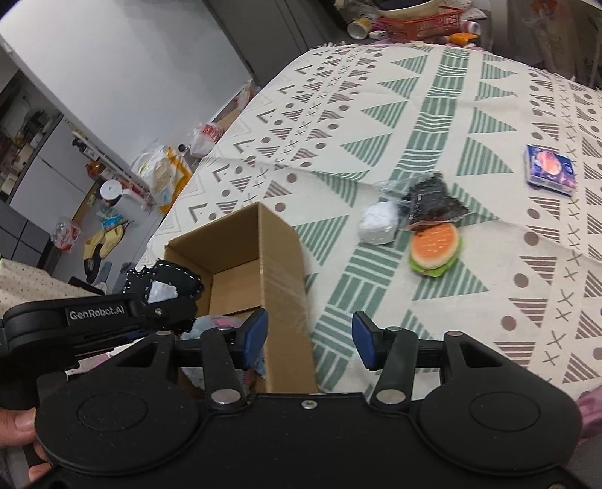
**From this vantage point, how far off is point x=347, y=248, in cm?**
Approx. 32.4 centimetres

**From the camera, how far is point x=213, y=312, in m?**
Approx. 0.358 metres

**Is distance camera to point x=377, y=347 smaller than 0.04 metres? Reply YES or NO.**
NO

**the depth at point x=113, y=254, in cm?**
Approx. 133.9 centimetres

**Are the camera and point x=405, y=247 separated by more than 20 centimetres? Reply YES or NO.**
YES

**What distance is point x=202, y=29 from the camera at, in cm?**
Approx. 110.5 centimetres

